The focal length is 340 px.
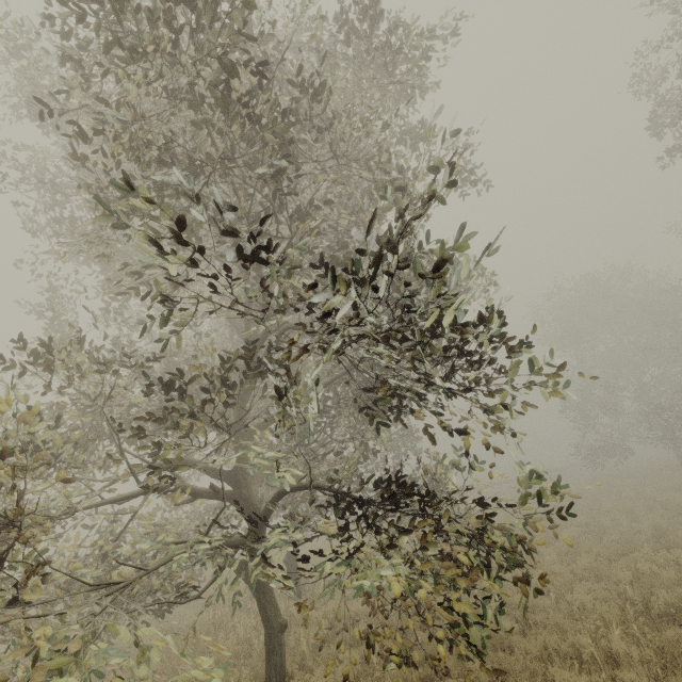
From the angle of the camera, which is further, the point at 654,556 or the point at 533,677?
the point at 654,556

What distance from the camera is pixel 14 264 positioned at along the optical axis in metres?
8.20

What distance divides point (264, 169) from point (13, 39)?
6.52m

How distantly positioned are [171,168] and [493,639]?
9.74m

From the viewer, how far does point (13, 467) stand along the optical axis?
3018 millimetres

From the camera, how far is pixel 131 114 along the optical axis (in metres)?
3.09

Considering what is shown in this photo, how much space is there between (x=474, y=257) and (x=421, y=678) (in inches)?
375

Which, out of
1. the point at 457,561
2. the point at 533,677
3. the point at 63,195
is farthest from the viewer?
the point at 63,195

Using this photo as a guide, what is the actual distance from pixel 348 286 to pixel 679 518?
58.2 ft

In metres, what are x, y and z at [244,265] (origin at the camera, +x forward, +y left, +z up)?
(2.48, 0.70, 0.55)

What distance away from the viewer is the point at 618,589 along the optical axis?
26.2 ft

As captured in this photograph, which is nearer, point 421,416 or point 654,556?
point 421,416

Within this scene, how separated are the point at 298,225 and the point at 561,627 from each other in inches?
369

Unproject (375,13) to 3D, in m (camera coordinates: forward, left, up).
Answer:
(5.24, -0.53, 5.04)

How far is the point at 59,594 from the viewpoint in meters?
4.16

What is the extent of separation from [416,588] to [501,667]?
403cm

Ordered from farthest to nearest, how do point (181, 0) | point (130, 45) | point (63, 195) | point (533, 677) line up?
point (63, 195) → point (533, 677) → point (130, 45) → point (181, 0)

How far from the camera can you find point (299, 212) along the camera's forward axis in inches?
212

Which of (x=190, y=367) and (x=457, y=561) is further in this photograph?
(x=457, y=561)

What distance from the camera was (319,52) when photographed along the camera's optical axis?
546 cm

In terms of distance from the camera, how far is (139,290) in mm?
5102
